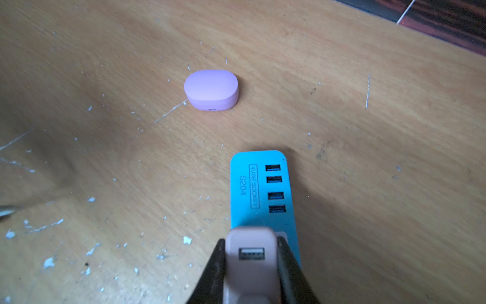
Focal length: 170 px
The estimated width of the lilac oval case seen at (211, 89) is 5.9 centimeters.
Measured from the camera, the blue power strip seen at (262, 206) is 12.9 centimeters away.
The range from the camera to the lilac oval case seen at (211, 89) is 18.4 centimeters.
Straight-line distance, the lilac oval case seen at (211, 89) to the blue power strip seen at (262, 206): 12.5 centimeters.
